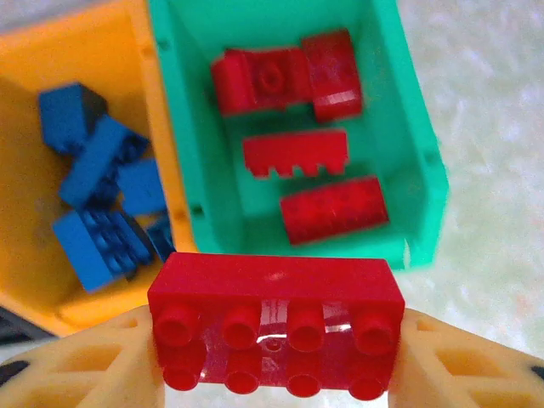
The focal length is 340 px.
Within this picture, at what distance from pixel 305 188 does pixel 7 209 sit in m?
0.182

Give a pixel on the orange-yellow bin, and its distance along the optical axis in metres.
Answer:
(50, 59), 0.200 metres

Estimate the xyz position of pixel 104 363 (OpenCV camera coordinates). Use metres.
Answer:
(-0.030, 0.029, 0.060)

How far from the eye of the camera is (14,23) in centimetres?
27.8

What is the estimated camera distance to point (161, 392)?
66 mm

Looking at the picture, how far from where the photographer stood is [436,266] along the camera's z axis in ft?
0.725

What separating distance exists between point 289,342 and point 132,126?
23.0cm

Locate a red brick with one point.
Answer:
[276, 331]

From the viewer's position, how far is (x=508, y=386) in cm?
5.3

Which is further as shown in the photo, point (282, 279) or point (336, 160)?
point (336, 160)

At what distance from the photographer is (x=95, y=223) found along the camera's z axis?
0.208m

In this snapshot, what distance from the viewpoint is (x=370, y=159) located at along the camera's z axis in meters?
0.227

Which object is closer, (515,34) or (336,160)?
(336,160)

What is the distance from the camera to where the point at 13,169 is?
20.1 cm

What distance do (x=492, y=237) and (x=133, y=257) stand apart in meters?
0.238

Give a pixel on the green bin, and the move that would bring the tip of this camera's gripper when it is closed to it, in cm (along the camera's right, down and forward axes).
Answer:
(416,161), offset (6.6, -4.9, 6.0)

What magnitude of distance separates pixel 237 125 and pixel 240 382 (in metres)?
0.189

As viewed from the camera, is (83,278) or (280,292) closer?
(280,292)

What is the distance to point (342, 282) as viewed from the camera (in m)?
0.081

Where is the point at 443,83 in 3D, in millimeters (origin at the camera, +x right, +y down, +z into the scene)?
(117, -82, 227)
